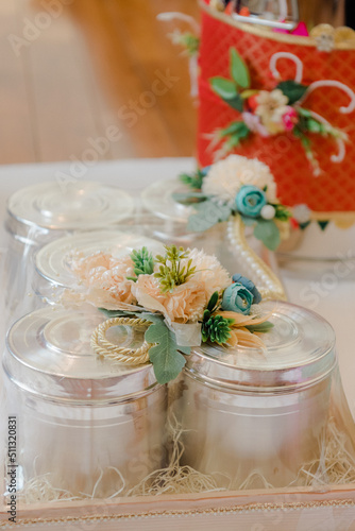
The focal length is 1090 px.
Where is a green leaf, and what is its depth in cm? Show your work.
Pixel: (165, 350)
Endpoints: (154, 315), (172, 379)
Span in the image = sqrt((172 - 154)^2 + (379 - 315)^2) = 66 px
Physical span ≈ 5.2 cm
Distance from the camera = focal length * physical span / span in the image = 1090 * 5.2 / 66 = 85.9 cm
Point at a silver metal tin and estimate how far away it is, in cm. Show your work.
Pixel: (259, 403)
Endpoints: (206, 473), (323, 320)
Span in the image = sqrt((323 - 206)^2 + (473 - 320)^2) = 193 px
Physical span ≈ 15.1 cm
Distance from the camera = focal length * physical span / span in the image = 1090 * 15.1 / 193 = 85.3 cm
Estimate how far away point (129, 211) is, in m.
1.148
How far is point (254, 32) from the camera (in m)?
1.198
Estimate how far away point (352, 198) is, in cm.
125.3
